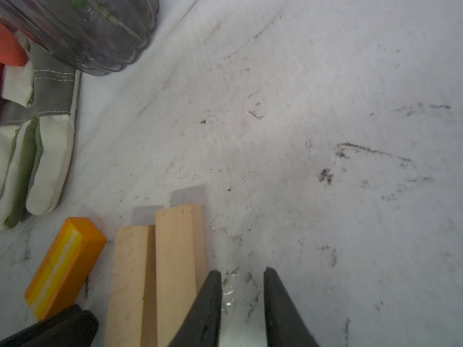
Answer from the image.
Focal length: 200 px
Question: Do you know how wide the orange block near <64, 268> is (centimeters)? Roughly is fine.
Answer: 3 centimeters

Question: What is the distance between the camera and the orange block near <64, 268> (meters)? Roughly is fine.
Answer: 0.13 meters

